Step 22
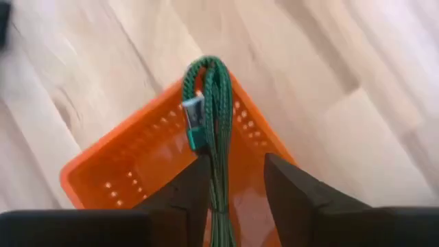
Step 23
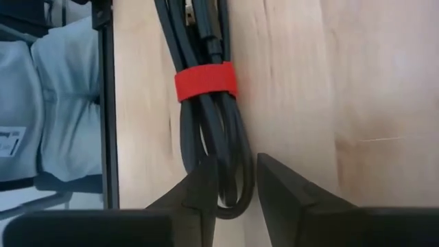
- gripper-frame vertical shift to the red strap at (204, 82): Up by 3.9 centimeters.
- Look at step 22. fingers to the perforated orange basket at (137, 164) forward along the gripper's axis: 6.3 centimeters.
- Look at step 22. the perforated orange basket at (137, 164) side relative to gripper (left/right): Left.
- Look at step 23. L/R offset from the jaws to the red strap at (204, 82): Left by 1.6 centimeters.
